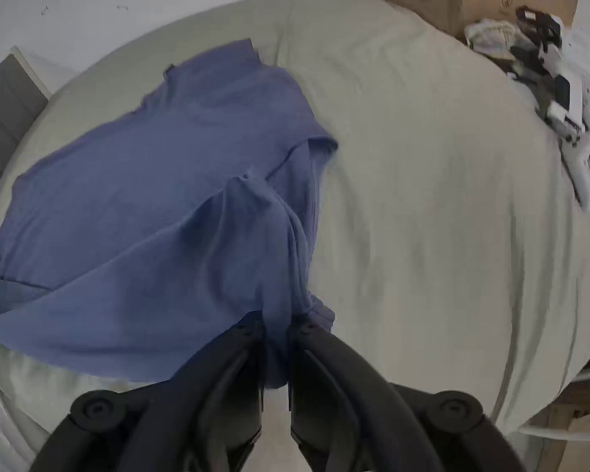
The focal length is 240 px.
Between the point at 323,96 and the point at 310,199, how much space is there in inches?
5.61

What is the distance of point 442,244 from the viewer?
6.52 inches

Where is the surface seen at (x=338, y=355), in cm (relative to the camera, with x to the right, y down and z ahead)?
(1.5, 4.1, 7.5)

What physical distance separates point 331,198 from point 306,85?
166 millimetres

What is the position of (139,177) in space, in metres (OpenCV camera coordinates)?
(-0.182, -0.067, 0.235)

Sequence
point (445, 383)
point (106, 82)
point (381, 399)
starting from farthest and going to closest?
point (106, 82) → point (445, 383) → point (381, 399)

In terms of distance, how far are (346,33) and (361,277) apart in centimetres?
42.2

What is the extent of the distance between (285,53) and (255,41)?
102 millimetres

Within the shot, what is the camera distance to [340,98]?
239 millimetres

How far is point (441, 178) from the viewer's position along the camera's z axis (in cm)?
18.9

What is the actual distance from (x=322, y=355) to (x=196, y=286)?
0.13m

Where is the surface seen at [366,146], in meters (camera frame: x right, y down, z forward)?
(0.069, -0.083, 0.209)

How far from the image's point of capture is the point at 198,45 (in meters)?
0.37

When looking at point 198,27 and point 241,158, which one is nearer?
point 241,158

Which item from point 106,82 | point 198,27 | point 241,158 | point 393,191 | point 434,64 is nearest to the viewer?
point 393,191

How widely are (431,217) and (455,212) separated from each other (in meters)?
0.03

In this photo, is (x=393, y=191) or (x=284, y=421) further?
(x=393, y=191)

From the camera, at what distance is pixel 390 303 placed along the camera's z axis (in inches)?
6.02

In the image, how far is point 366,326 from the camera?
14.9 centimetres

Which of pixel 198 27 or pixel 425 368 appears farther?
pixel 198 27

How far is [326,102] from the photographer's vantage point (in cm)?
23.8

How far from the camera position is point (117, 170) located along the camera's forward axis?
246 mm

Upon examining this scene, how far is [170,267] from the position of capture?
17.9 centimetres
